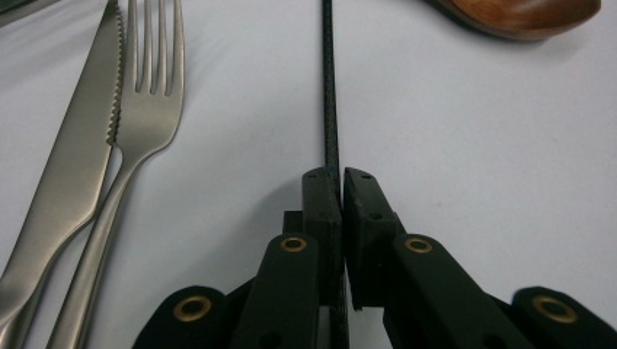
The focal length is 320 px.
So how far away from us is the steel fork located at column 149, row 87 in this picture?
It's roughly 12.9 centimetres from the lens.
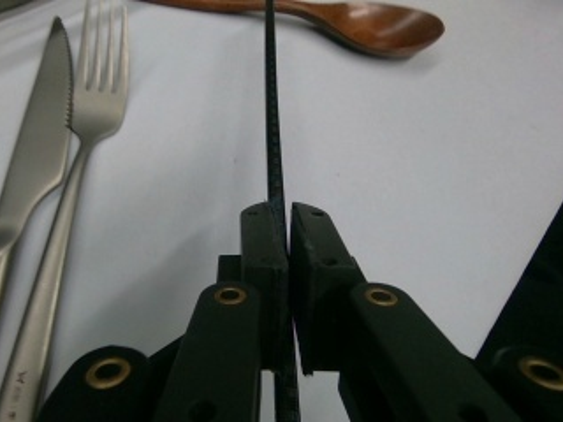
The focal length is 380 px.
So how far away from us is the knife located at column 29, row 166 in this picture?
It's roughly 14.8 centimetres from the lens.
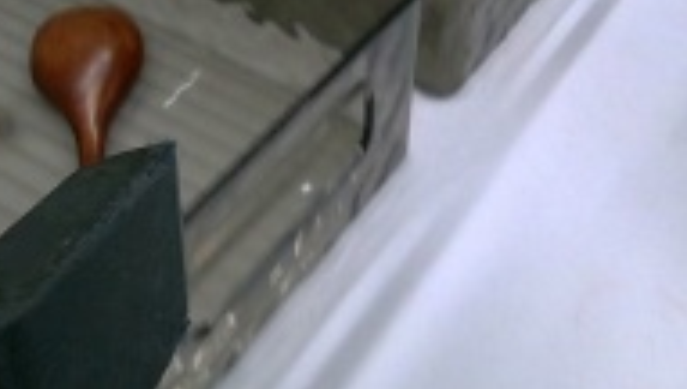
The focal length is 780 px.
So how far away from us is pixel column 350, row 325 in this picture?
It's roughly 24.5 centimetres from the lens.
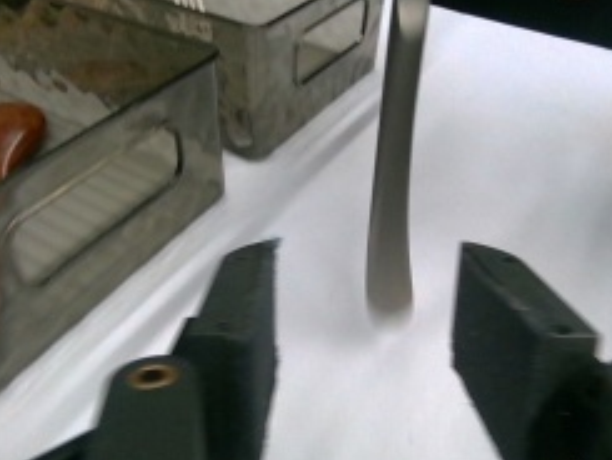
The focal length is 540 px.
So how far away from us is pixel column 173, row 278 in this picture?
It's roughly 24.5 centimetres from the lens.
